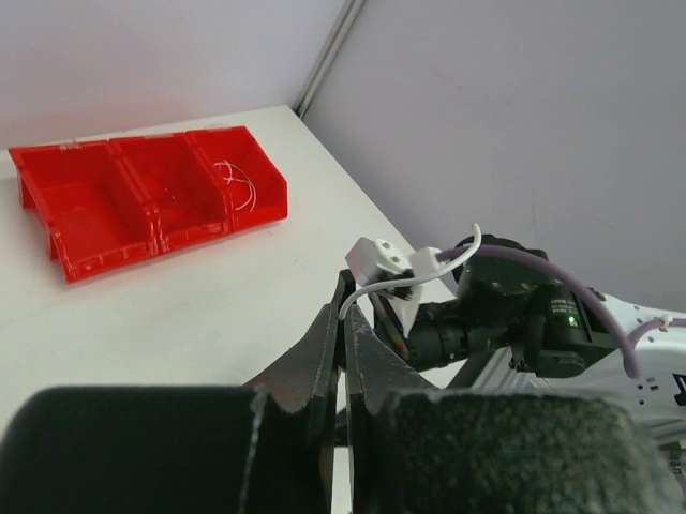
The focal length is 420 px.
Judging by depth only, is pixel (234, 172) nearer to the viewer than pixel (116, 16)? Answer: no
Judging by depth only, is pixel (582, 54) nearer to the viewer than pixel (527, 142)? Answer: yes
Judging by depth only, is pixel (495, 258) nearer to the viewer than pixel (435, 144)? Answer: yes
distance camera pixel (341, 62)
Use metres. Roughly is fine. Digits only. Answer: 0.93
